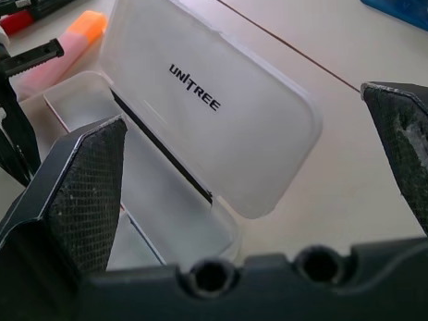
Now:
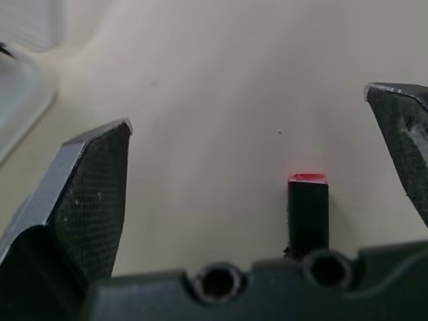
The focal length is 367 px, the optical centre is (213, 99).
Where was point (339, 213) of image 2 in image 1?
out of view
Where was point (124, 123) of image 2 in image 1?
on the gripper
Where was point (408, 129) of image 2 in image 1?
on the gripper
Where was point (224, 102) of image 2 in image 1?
out of view
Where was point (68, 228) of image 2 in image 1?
on the gripper
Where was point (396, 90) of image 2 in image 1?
on the gripper
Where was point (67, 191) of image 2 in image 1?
on the gripper
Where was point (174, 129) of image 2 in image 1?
out of view
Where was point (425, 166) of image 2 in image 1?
on the gripper
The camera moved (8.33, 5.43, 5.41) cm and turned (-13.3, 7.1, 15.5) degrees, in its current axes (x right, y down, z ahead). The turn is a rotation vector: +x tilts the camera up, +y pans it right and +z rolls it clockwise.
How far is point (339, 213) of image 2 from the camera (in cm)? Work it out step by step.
In image 1: out of view, so can't triangulate
Estimated depth ≈ 16.1 cm
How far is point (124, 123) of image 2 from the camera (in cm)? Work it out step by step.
In image 1: it moves with the camera, so can't triangulate
Estimated depth ≈ 10.6 cm
